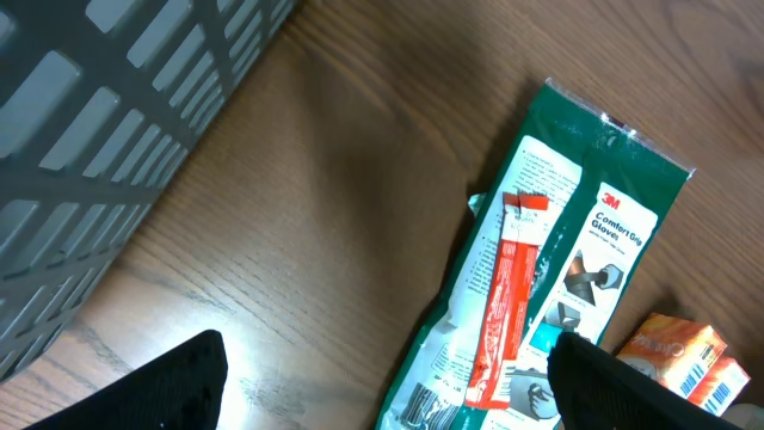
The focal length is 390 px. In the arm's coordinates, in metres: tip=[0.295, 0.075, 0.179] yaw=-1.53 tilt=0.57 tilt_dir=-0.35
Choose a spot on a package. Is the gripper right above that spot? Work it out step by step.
Package: at (581, 161)
Where the gripper would land: (320, 279)
Error right in the picture ≈ 0.179 m
Error up in the picture ≈ 0.086 m
Picture right, in the arm's axes = (cos(yaw), sin(yaw)) = (cos(-1.53), sin(-1.53)) = (0.041, -0.999)
Picture up, in the arm's axes = (-sin(yaw), cos(yaw)) = (0.999, 0.041)
Move = error right × picture right + error up × picture up = 0.179 × (0.041, -0.999) + 0.086 × (0.999, 0.041) = (0.093, -0.175) m
New position = tip + move = (0.295, 0.075) + (0.093, -0.175) = (0.388, -0.100) m
Length of the move = √(0.093² + (-0.175)²) = 0.198 m
Lined up (within 0.02 m)? 0.198 ≥ 0.02, so no
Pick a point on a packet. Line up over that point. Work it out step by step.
Packet: at (718, 389)
Where the gripper would land: (320, 279)
Error right in the picture ≈ 0.288 m
Error up in the picture ≈ -0.080 m
Picture right, in the arm's axes = (cos(yaw), sin(yaw)) = (cos(-1.53), sin(-1.53)) = (0.041, -0.999)
Picture up, in the arm's axes = (-sin(yaw), cos(yaw)) = (0.999, 0.041)
Move = error right × picture right + error up × picture up = 0.288 × (0.041, -0.999) + (-0.080) × (0.999, 0.041) = (-0.068, -0.291) m
New position = tip + move = (0.295, 0.075) + (-0.068, -0.291) = (0.227, -0.216) m
Length of the move = √((-0.068)² + (-0.291)²) = 0.299 m
Lined up before moving (within 0.02 m)? 0.299 ≥ 0.02, so no
